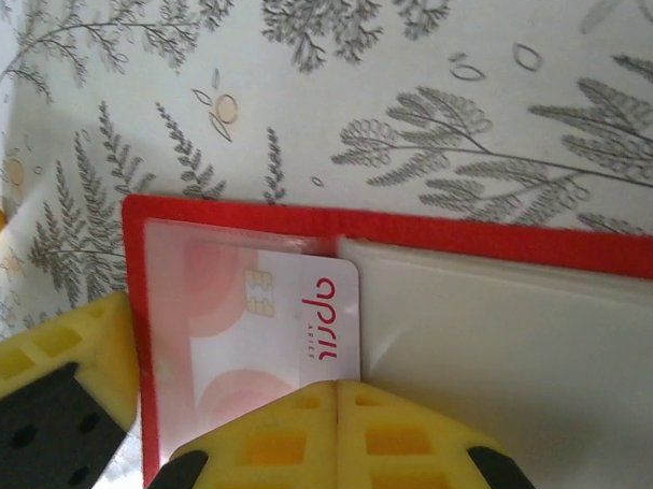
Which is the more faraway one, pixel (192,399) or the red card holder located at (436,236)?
pixel (192,399)
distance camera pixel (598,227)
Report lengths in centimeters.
7.1 centimeters
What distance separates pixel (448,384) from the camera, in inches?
3.5 inches
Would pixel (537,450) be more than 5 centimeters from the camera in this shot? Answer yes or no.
yes
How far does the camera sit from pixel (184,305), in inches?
4.9 inches
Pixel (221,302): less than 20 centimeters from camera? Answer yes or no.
yes
